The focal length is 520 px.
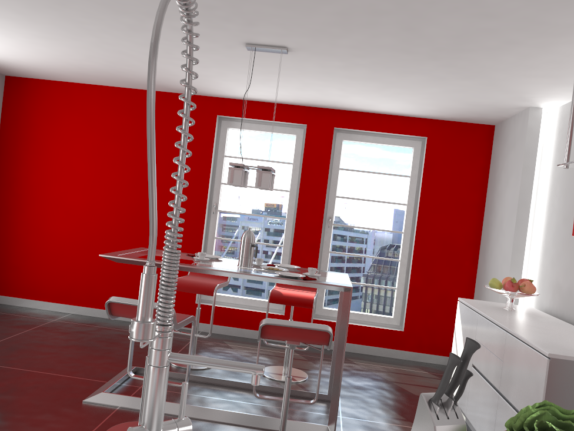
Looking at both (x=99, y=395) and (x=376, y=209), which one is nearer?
(x=99, y=395)

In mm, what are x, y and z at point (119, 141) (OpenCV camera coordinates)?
(-1889, -830, 5867)

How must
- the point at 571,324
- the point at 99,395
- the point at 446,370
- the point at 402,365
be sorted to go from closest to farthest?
1. the point at 446,370
2. the point at 99,395
3. the point at 571,324
4. the point at 402,365

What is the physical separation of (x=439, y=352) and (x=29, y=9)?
4894 mm

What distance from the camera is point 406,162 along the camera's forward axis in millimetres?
5746

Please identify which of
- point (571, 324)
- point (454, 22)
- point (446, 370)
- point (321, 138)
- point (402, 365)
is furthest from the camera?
point (321, 138)

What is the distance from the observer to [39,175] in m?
5.94

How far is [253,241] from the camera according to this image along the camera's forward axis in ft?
12.3

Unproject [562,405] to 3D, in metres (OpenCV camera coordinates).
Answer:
(1.39, 0.95, 2.62)

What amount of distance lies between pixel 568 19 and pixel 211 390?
3374 mm

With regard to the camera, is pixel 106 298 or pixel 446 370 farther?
pixel 106 298

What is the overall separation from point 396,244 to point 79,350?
3.37 metres

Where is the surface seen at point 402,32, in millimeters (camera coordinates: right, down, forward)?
(706, -1115, 3197)

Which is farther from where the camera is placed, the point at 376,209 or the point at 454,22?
the point at 376,209

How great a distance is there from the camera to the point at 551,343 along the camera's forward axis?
9.48 feet

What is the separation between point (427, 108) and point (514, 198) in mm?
1193

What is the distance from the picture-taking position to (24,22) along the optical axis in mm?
3872

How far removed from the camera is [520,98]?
4384 millimetres

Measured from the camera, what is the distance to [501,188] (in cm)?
511

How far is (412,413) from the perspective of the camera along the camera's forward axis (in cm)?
402

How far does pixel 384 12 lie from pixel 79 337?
13.1 feet

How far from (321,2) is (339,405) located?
9.42ft

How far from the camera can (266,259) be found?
19.2 feet
